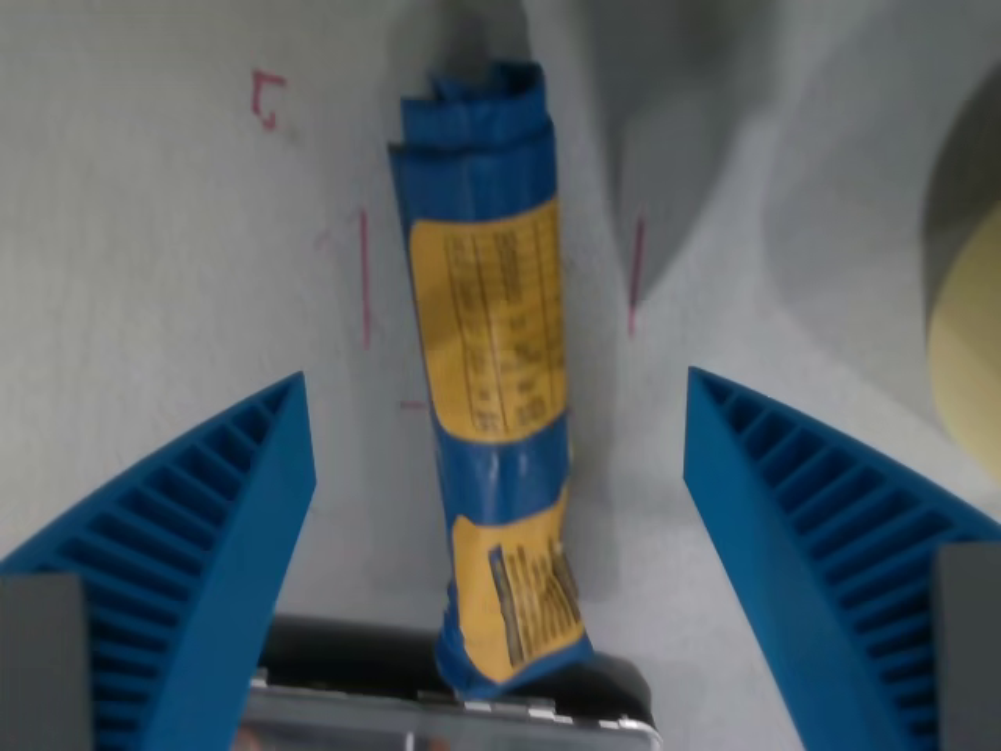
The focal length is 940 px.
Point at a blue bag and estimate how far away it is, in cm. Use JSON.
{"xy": [488, 360], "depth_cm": 19.9}
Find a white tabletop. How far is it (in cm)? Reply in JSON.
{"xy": [141, 251], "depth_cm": 22.5}
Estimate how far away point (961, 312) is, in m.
0.223
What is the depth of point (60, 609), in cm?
8.9
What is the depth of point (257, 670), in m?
0.260
